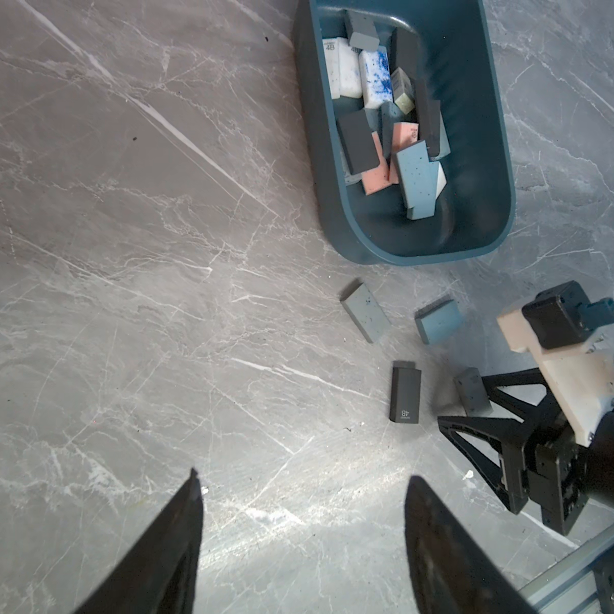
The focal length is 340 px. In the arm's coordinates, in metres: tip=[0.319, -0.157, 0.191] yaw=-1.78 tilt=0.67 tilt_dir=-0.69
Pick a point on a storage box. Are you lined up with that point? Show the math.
Storage box: pixel (482, 159)
Going straight down, the gripper lands at: (226, 399)
Gap right in the picture ≈ 0.212 m
Gap up in the picture ≈ 0.190 m
Picture right, in the arm's axes = (cos(yaw), sin(yaw)) = (cos(-1.78), sin(-1.78)) = (-0.208, -0.978)
Picture up, in the arm's axes = (-sin(yaw), cos(yaw)) = (0.978, -0.208)
Move = gap right × picture right + gap up × picture up = 0.212 × (-0.208, -0.978) + 0.190 × (0.978, -0.208) = (0.142, -0.247) m
Goal = tip + move = (0.319, -0.157) + (0.142, -0.247) = (0.461, -0.404) m
Length of the move = √(0.142² + (-0.247)²) = 0.285 m
Lined up (within 0.02 m)? 0.285 ≥ 0.02, so no
